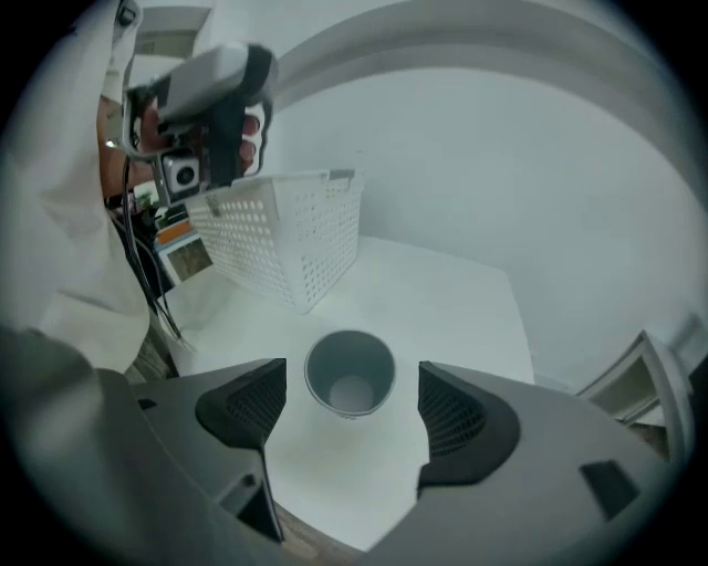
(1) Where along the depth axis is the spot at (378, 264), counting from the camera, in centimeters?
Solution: 43.3 centimeters
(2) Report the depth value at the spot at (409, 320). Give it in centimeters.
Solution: 29.6 centimeters
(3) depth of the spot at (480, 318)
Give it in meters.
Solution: 0.292 meters
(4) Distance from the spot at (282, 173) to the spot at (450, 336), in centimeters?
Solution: 108.5 centimeters
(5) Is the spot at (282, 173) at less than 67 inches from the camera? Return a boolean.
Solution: True
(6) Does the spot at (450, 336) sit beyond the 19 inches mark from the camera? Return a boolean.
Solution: False
